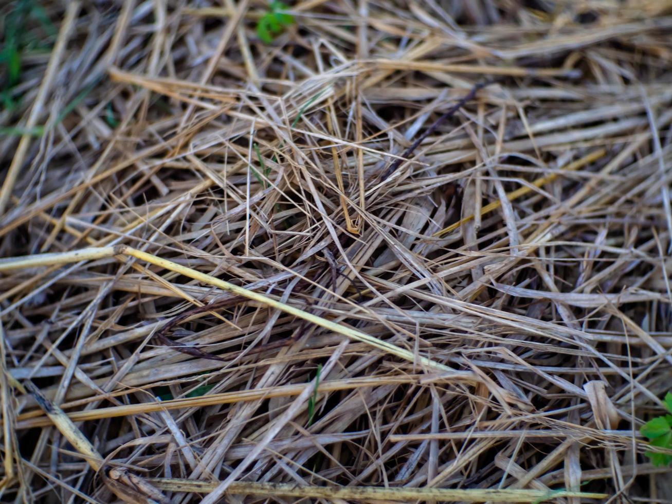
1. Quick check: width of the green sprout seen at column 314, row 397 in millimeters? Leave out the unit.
3
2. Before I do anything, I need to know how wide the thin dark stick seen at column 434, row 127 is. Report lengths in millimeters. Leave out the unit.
3
